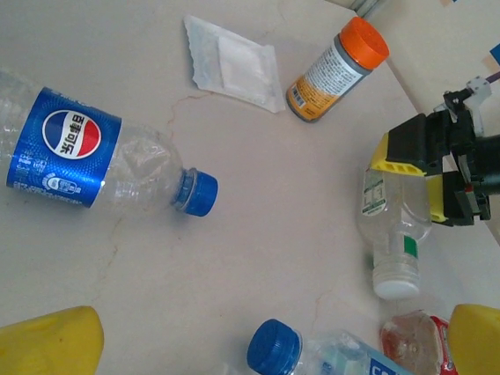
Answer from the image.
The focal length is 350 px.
Counting pixel columns from the left edge, does the orange-capped jar sit in a higher-numbered column than the blue-capped bottle @ (55, 147)?
Yes
Pulling the orange-capped jar to centre it in the picture: is the leading edge its right or left side?
Left
If a horizontal line sweeps up the photo from its bottom edge, which would it touch first, the orange-capped jar or the blue-capped bottle @ (55, 147)?
The blue-capped bottle
If a depth map placed the orange-capped jar at the distance where the blue-capped bottle @ (55, 147) really is, would the mapped distance for the orange-capped jar be too low or too high?
Too low
